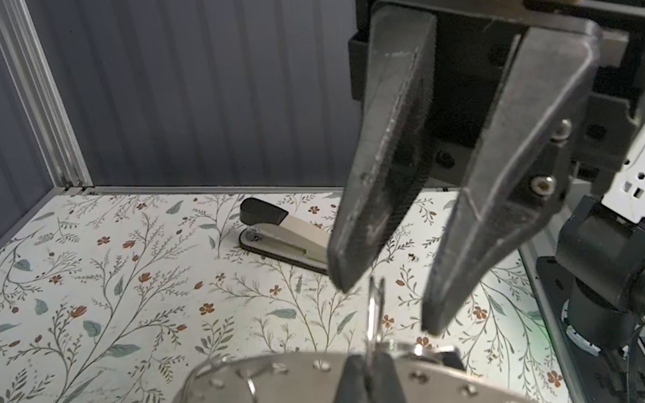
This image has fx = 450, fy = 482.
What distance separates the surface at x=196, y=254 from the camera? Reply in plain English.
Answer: Close to 63.3 cm.
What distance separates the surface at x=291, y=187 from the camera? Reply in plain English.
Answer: Close to 80.3 cm.
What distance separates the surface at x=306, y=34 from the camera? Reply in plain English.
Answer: Close to 63.9 cm.
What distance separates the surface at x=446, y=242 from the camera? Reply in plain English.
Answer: Close to 11.5 cm.
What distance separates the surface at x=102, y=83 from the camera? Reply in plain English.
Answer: Close to 73.4 cm.
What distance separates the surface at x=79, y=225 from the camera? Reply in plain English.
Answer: Close to 70.3 cm.
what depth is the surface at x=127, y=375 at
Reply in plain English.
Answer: I'd say 50.7 cm.
